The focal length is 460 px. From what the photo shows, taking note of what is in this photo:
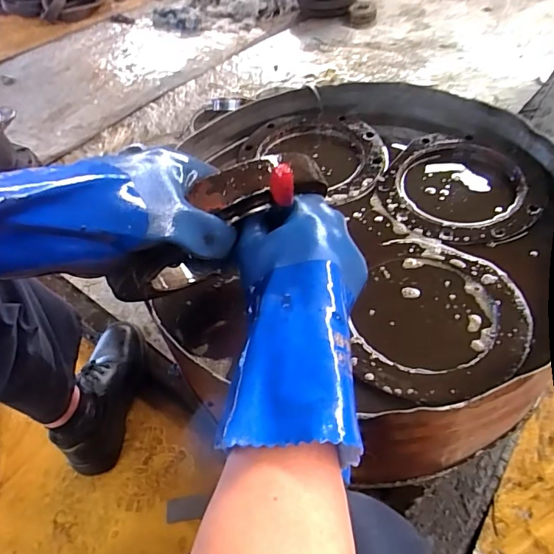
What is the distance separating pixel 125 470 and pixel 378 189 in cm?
61.8

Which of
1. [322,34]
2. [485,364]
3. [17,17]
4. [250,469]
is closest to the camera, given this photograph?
[250,469]

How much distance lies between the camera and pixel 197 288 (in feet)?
1.866

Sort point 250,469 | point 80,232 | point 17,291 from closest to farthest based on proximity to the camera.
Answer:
point 250,469
point 80,232
point 17,291

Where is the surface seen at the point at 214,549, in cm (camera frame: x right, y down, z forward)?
(-3.0, 12.8, 21.6)

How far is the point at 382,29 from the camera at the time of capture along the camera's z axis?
5.677ft

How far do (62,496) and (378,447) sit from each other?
58.3 cm

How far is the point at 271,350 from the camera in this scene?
27.0 centimetres

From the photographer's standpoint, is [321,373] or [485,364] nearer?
[321,373]

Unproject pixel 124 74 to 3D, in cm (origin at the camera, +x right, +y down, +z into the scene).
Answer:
(-59.8, -79.6, 179.3)

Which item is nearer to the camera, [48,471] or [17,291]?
[17,291]

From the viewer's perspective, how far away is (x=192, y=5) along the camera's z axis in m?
2.072

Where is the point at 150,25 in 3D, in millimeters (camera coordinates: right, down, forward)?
(-554, -1104, 2005)

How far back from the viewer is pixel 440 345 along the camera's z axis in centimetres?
48.1

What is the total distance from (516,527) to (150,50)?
1.974m

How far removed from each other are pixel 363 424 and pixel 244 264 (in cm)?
18.3

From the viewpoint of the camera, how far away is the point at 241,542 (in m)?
0.214

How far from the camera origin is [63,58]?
1.863 metres

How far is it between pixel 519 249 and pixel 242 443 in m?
0.470

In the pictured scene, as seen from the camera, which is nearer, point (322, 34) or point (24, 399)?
point (24, 399)

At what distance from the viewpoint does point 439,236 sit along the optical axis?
583 mm

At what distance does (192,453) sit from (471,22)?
68.34 inches

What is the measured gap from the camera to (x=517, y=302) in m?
0.501
